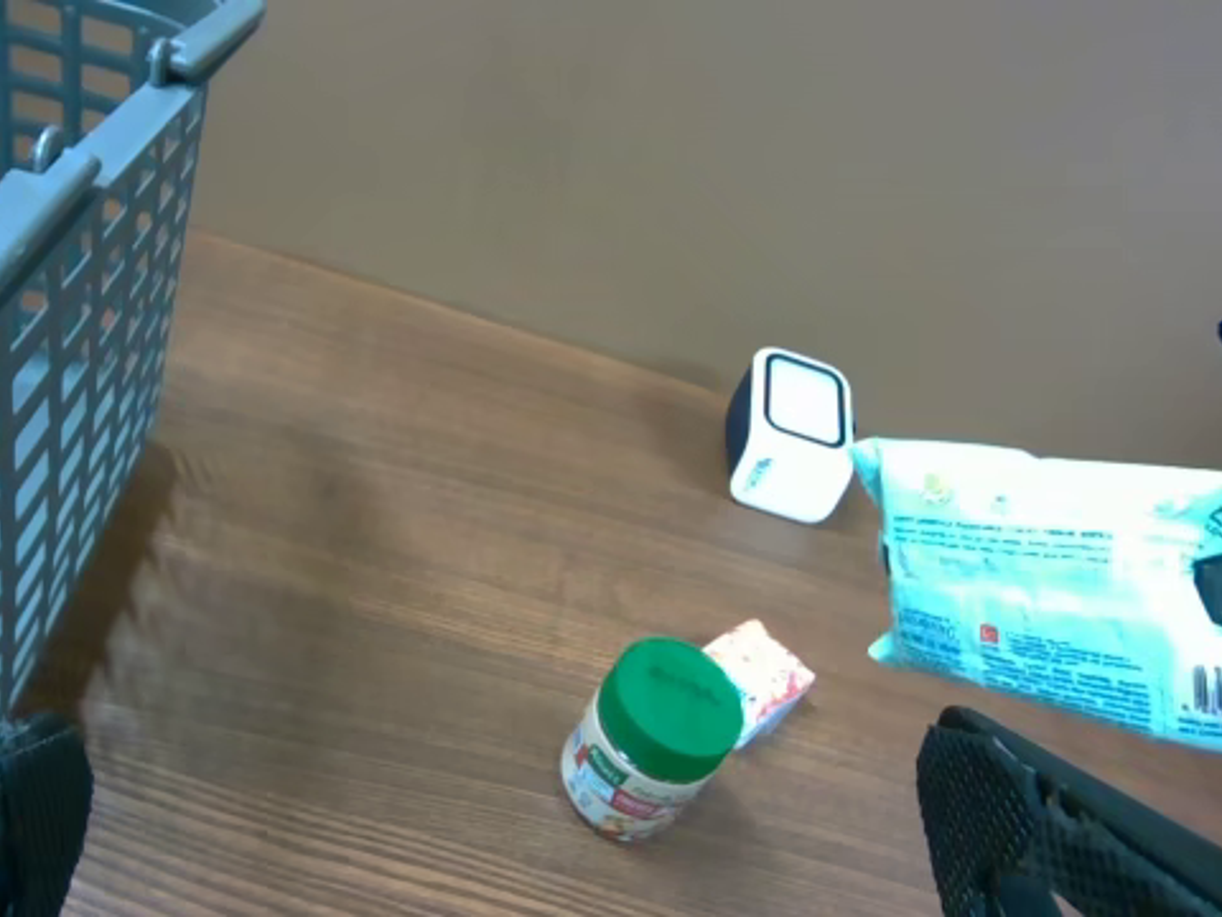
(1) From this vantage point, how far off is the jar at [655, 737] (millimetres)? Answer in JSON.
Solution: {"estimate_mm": 368}
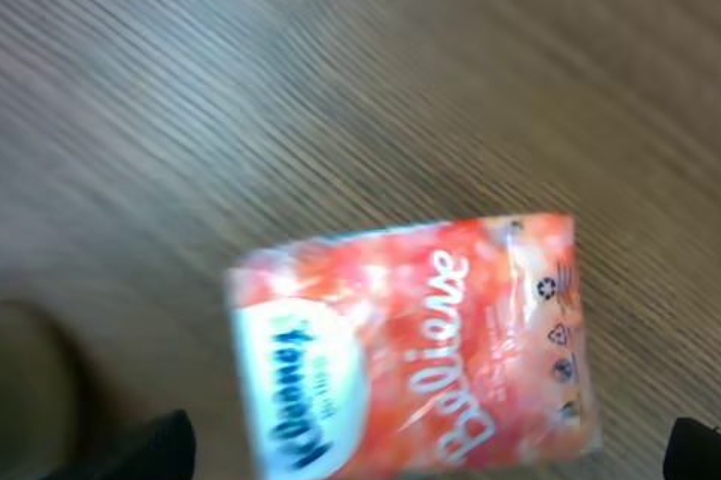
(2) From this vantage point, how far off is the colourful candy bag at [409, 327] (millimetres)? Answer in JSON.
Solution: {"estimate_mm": 98}
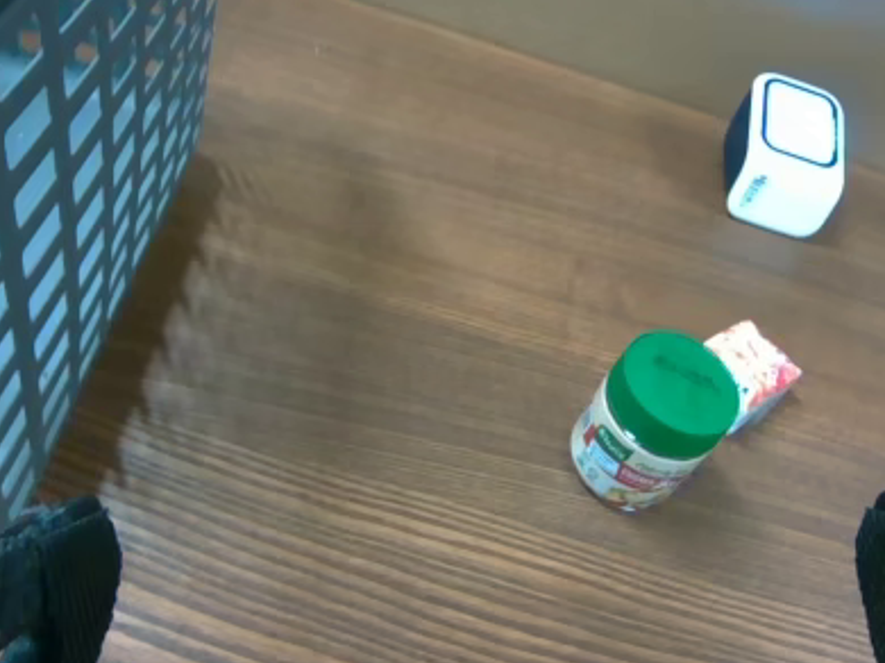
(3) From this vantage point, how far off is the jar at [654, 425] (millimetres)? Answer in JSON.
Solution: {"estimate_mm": 363}
